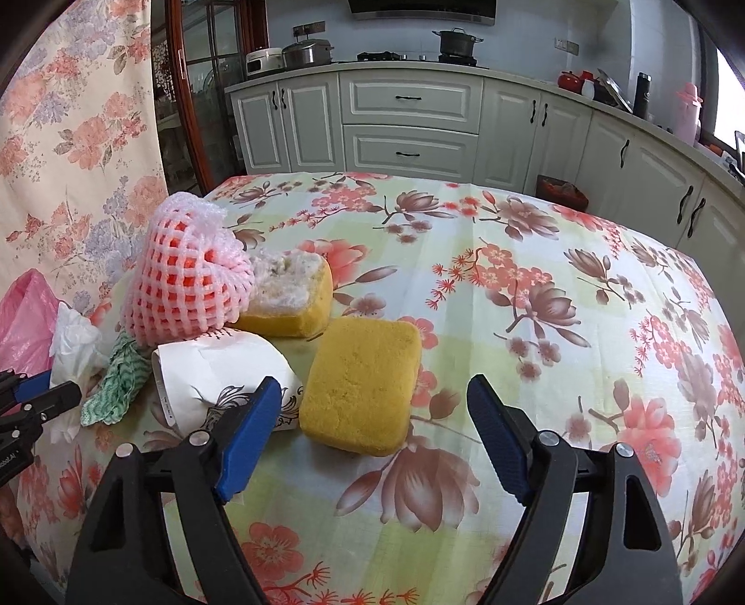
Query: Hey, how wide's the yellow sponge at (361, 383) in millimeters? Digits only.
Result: 47
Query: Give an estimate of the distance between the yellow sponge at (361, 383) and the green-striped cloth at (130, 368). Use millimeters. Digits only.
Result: 156
